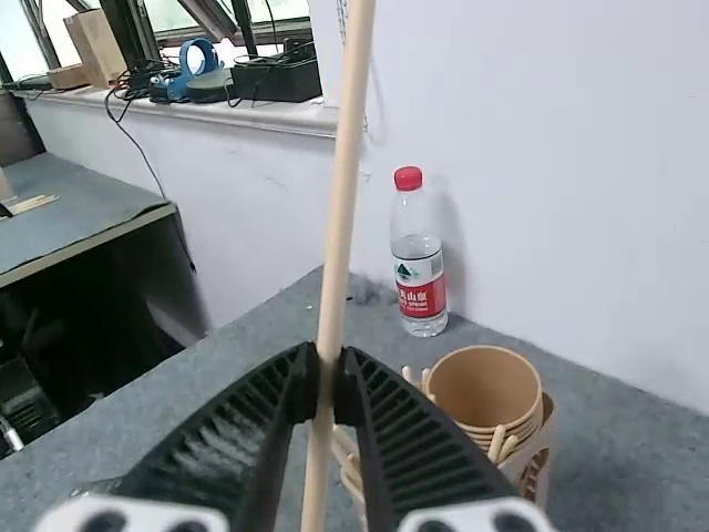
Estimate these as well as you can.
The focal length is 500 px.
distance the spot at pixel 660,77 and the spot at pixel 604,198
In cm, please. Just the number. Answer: 11.7
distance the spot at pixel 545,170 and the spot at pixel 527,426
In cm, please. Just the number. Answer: 27.8
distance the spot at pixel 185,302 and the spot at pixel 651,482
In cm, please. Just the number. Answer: 141.5
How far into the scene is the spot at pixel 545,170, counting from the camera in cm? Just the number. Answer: 50.8
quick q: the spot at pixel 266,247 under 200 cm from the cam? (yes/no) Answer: yes
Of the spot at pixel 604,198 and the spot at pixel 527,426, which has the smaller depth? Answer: spot at pixel 527,426
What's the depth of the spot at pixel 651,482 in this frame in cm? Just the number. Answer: 42.3
